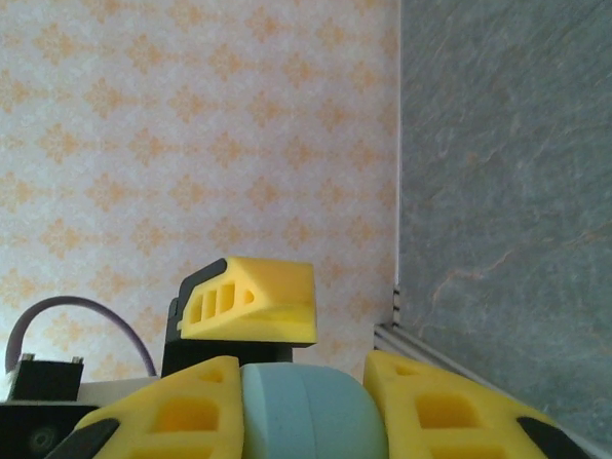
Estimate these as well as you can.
Looking through the camera, point (557, 158) is about 384 mm away.
The actual distance between the charging case at (308, 420) and point (151, 396) is close to 28 mm.
The depth of point (596, 288) is 352 mm.
The Euclidean distance from point (583, 43) to point (155, 284) measures 636 mm.
The charging case at (308, 420) has a depth from the camera of 67 mm.
From the viewpoint of this photo, point (449, 163) is 546 mm away.
From the viewpoint of this photo, point (583, 43) is 354 mm away.
